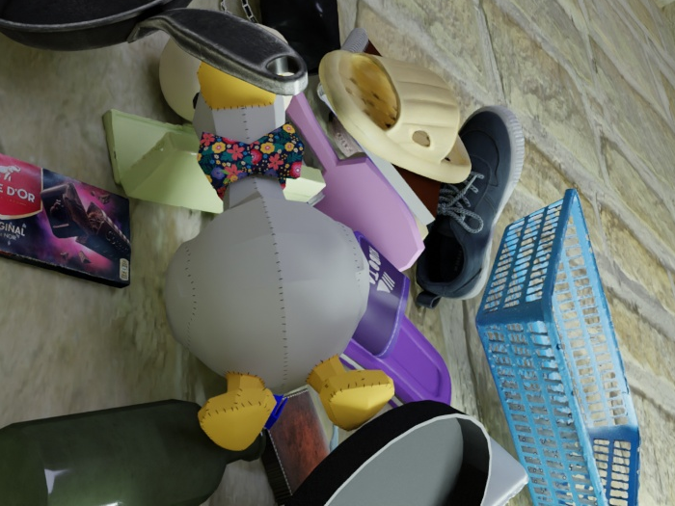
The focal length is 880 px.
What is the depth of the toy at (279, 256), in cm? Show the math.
Edge pixels: (203, 62), (279, 408)
Physical size parallel to the image plane ≈ 24.9 cm
Size in the image = √((279 − 203)² + (408 − 62)²) = 354 px
Distance from the camera = focal length × physical size ÷ size in the image = 880 × 24.9 ÷ 354 = 61.9 cm
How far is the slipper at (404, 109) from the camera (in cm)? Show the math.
Edge pixels: (319, 90), (464, 146)
Physical size parallel to the image plane ≈ 14.9 cm
Size in the image = √((464 − 319)² + (146 − 90)²) = 155 px
Distance from the camera = focal length × physical size ÷ size in the image = 880 × 14.9 ÷ 155 = 84.6 cm
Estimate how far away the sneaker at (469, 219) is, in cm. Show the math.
Edge pixels: (500, 106), (433, 308)
Physical size parallel to the image plane ≈ 23.7 cm
Size in the image = √((500 − 433)² + (308 − 106)²) = 213 px
Distance from the camera = focal length × physical size ÷ size in the image = 880 × 23.7 ÷ 213 = 97.9 cm
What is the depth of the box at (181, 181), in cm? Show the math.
Edge pixels: (108, 151), (323, 195)
Physical size parallel to the image plane ≈ 18.7 cm
Size in the image = √((323 − 108)² + (195 − 151)²) = 219 px
Distance from the camera = focal length × physical size ÷ size in the image = 880 × 18.7 ÷ 219 = 75.1 cm
